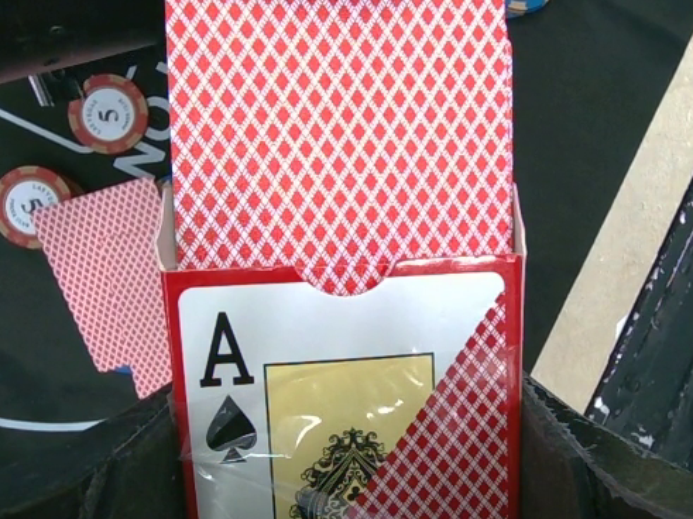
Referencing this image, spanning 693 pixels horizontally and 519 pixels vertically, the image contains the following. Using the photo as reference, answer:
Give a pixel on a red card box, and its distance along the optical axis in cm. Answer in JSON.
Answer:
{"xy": [350, 411], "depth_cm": 11.0}

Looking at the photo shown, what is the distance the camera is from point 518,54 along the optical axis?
0.312m

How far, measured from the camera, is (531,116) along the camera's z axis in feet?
1.029

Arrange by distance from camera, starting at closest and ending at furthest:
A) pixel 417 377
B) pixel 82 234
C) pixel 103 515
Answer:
pixel 103 515 < pixel 417 377 < pixel 82 234

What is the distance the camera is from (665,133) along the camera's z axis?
0.311 metres

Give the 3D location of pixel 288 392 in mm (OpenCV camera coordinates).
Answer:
(-10, 24, 109)

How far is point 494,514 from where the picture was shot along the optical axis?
11.3 cm

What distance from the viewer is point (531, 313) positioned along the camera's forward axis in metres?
0.319

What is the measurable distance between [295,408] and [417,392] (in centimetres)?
2.2

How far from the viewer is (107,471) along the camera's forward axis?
0.084 metres

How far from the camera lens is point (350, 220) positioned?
0.113m

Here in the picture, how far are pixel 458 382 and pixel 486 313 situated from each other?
0.014 meters

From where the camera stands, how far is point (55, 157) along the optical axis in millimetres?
322

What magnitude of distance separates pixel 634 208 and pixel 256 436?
0.895 ft

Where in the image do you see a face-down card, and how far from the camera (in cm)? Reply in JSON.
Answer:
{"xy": [106, 285], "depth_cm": 31.2}

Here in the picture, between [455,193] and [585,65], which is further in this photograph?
[585,65]

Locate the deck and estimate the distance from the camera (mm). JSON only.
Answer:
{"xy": [338, 114], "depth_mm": 113}

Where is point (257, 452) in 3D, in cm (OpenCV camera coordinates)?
(-1.6, 3.5, 11.0)

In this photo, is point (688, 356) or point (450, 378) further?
point (688, 356)

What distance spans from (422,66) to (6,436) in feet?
1.041
